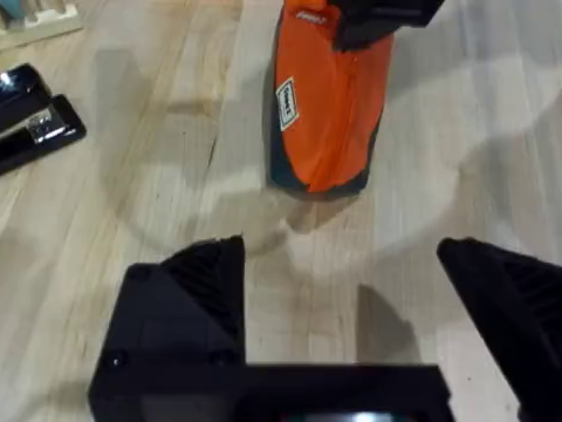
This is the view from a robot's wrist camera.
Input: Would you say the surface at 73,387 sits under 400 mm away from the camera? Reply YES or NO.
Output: YES
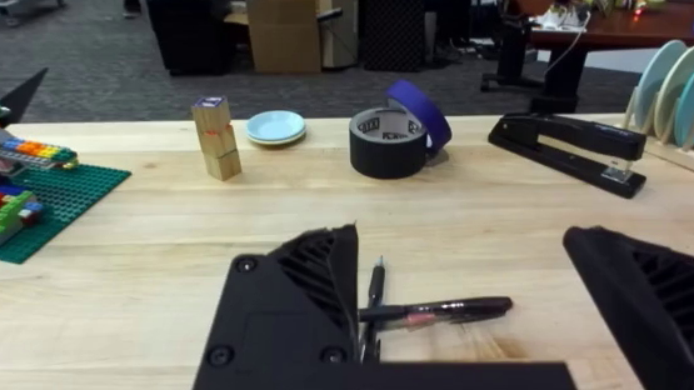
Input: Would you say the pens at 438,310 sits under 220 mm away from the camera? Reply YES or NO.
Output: NO
